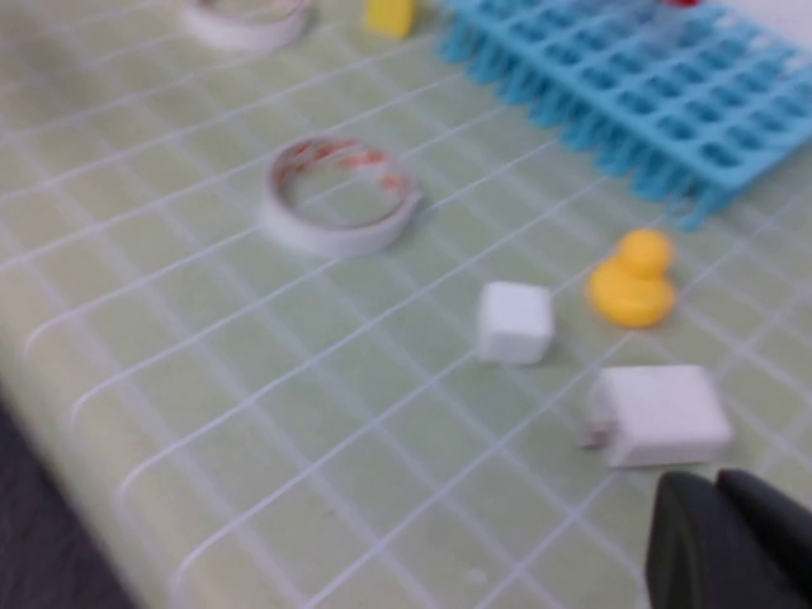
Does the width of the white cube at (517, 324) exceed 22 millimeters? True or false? True.
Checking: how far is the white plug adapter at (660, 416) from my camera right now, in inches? 14.9 inches.
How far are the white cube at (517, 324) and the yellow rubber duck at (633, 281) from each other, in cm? 8.7 centimeters.
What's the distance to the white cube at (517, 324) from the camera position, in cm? 40.6 centimeters.
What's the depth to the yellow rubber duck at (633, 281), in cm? 44.6 centimeters.
